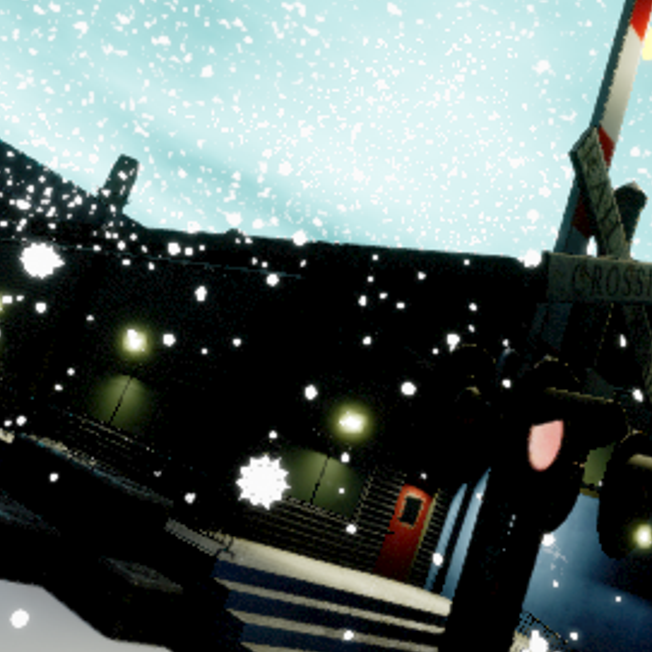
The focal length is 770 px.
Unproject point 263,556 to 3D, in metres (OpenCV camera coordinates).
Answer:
(-1.05, 4.04, 13.85)

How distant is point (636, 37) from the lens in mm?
4371

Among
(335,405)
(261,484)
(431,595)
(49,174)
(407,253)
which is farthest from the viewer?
(49,174)

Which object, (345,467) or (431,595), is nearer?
(345,467)

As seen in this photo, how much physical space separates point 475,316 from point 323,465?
7.80 meters

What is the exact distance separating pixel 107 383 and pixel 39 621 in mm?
8711

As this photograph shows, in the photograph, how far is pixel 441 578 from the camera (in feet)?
65.5

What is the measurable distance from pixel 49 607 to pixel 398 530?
31.6ft

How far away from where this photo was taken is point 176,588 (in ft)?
37.8

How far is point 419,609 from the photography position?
15.2 m

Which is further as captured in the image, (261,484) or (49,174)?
(49,174)

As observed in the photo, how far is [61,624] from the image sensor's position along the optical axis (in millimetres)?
10678

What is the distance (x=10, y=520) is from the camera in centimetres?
1178

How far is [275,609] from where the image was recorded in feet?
38.5

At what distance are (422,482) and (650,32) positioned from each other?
52.3ft

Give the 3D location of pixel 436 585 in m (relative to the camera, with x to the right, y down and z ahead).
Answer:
(2.90, 6.61, 19.86)

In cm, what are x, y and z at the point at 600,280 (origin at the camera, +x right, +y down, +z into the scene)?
(151, -25, 412)

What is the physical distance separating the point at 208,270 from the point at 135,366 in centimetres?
281

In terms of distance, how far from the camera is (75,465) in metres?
13.0

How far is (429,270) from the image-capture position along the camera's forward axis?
76.4 ft

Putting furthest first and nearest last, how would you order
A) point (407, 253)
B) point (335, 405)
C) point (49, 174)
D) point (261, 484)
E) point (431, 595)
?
1. point (49, 174)
2. point (407, 253)
3. point (431, 595)
4. point (335, 405)
5. point (261, 484)

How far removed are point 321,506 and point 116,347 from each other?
6234 millimetres
